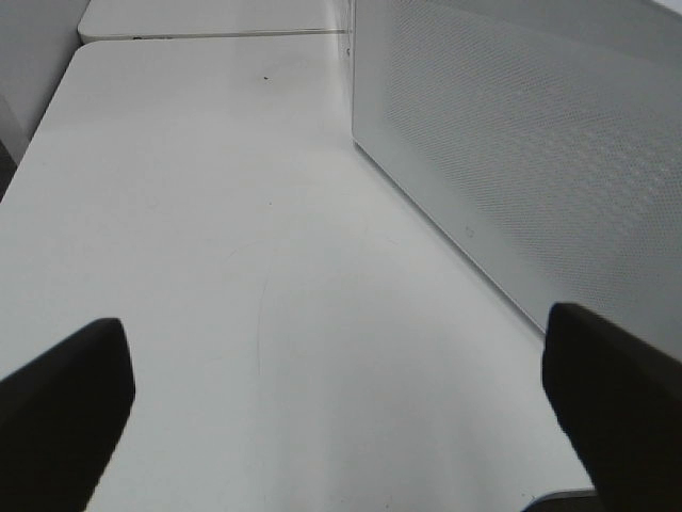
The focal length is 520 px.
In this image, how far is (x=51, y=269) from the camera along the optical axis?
451 mm

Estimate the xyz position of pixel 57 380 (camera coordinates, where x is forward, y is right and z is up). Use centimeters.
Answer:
(9.2, -4.9, -2.6)

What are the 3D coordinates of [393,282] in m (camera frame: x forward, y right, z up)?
(0.434, 0.045, -0.041)

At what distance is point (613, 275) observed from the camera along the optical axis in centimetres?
31.3

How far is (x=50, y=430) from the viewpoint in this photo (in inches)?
3.57

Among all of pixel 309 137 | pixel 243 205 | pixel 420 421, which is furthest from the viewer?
pixel 309 137

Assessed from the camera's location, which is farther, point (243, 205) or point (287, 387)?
point (243, 205)

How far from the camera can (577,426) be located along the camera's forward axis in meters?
0.110

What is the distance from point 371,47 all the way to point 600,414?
404mm

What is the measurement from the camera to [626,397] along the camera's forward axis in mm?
93

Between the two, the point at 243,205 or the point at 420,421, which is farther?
the point at 243,205

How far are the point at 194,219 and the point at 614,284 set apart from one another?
0.346 metres

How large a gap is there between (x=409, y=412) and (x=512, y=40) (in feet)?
0.812

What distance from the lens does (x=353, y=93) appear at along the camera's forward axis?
1.689 ft

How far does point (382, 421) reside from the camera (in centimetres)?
35.6

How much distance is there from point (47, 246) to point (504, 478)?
0.410 meters

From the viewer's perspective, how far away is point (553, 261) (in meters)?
0.353
